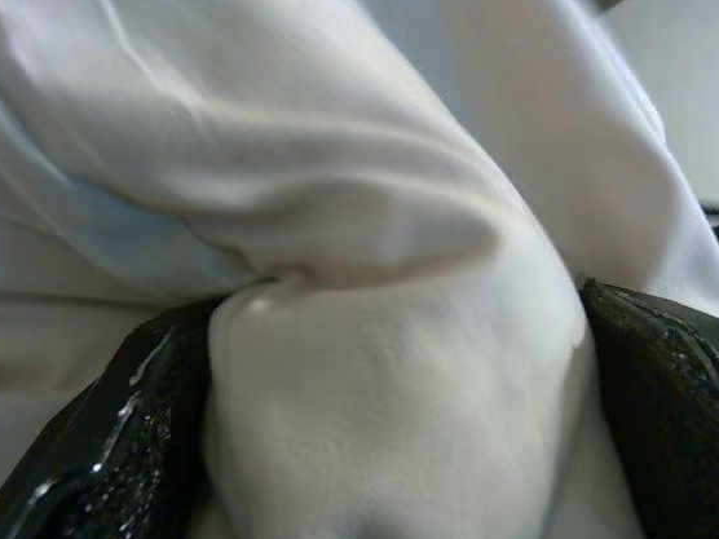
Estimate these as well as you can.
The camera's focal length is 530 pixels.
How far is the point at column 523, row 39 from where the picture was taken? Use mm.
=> approximately 99mm
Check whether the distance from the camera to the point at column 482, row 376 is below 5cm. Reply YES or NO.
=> NO
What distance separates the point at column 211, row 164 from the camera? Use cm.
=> approximately 7.4cm
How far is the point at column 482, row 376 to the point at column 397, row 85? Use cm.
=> approximately 4.6cm
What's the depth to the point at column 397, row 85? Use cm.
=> approximately 8.2cm
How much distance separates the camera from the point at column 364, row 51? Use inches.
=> approximately 3.3in
